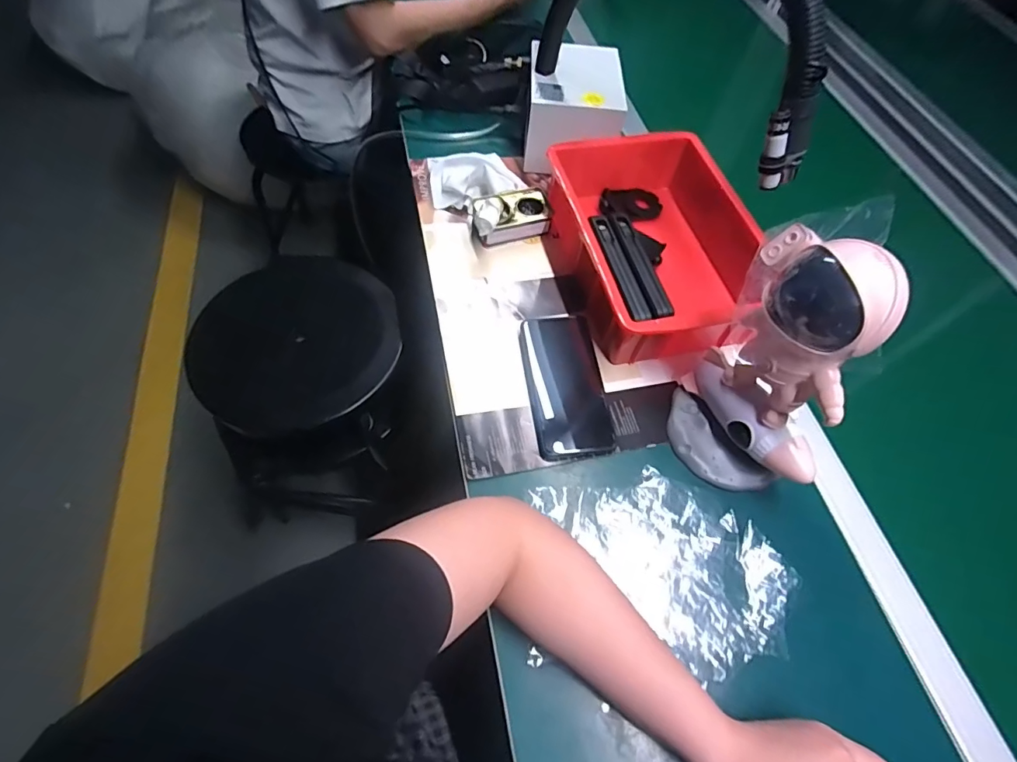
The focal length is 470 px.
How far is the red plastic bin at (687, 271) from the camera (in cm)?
56.8
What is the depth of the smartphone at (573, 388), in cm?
51.6
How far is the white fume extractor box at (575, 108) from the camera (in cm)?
66.0
